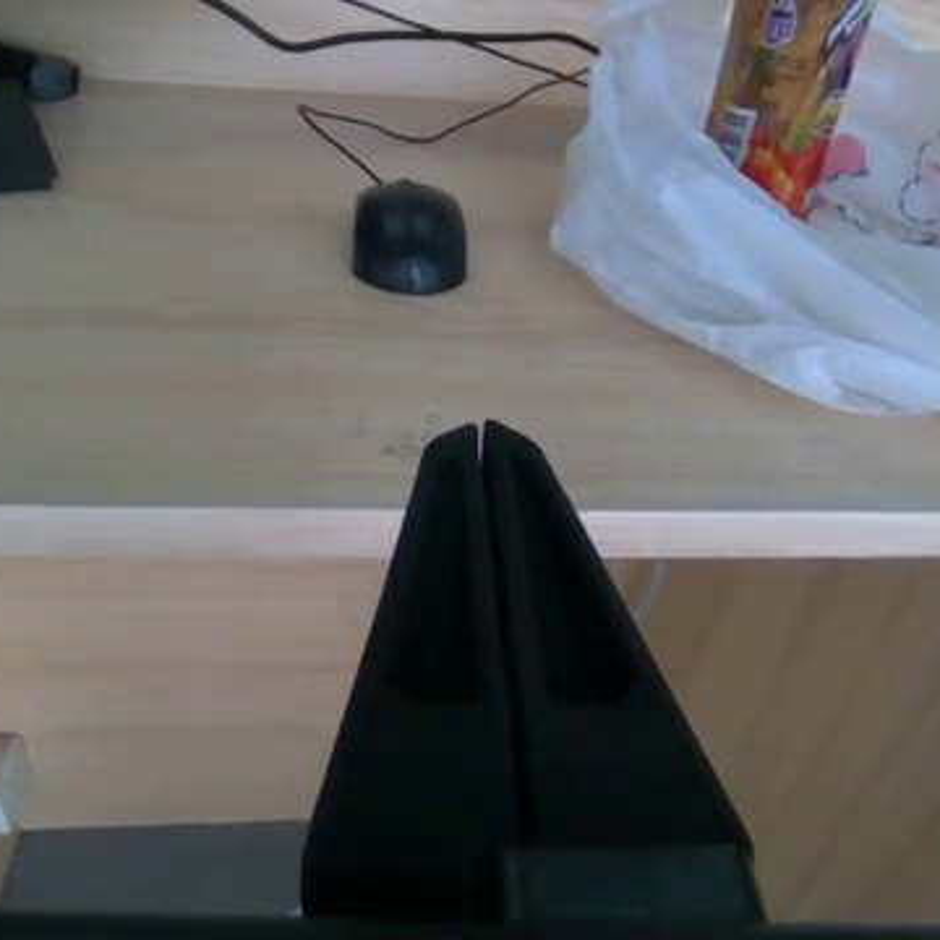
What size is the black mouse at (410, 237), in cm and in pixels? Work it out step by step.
Real span ≈ 4.9 cm
Endpoints: (356, 237), (466, 237)
Apparent span = 466 - 356 = 110 px
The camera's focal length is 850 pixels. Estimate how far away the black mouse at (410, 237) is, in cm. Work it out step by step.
Depth = focal length · real span / apparent span = 850 · 4.9 / 110 = 37.9 cm
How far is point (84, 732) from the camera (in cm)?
102.5
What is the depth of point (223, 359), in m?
0.315
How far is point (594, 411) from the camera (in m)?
0.303
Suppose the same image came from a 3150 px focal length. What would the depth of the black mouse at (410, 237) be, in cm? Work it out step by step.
Depth = focal length · real span / apparent span = 3150 · 4.9 / 110 = 140.3 cm
